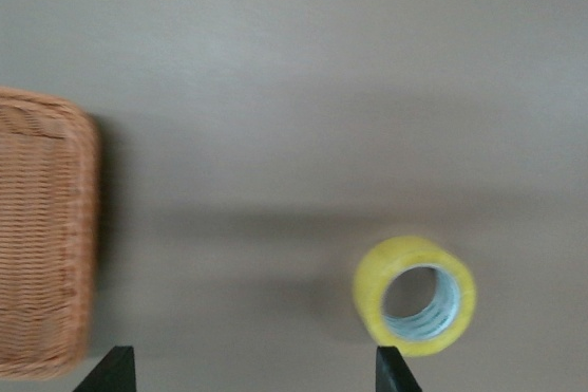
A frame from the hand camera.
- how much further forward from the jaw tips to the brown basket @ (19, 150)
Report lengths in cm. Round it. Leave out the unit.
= 21
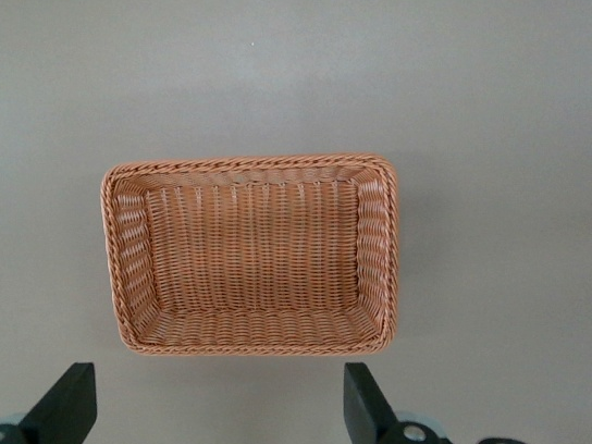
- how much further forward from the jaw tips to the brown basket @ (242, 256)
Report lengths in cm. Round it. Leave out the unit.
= 39
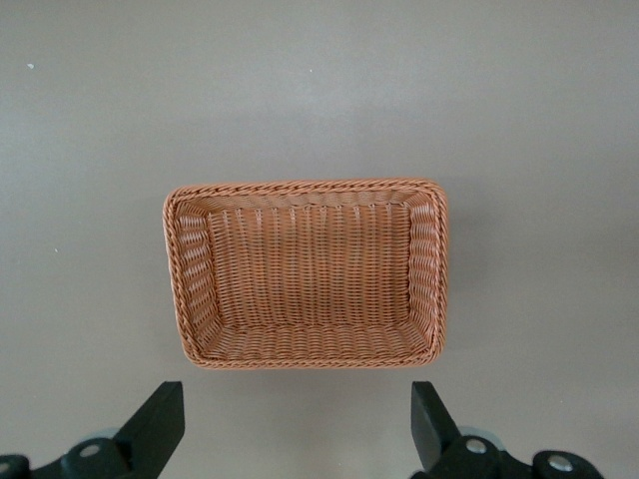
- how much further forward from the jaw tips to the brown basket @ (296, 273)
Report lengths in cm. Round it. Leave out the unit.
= 37
